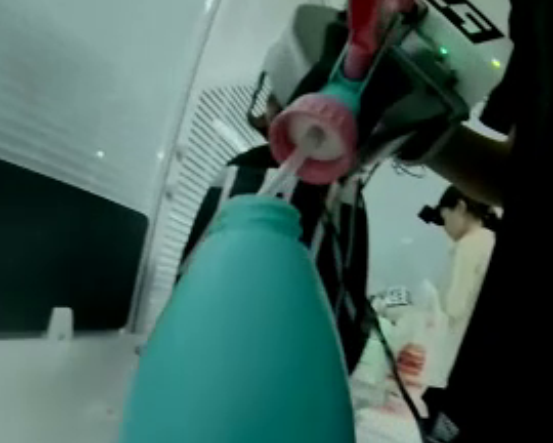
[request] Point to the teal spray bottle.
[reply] [232, 435]
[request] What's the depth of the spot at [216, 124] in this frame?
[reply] 84.8cm
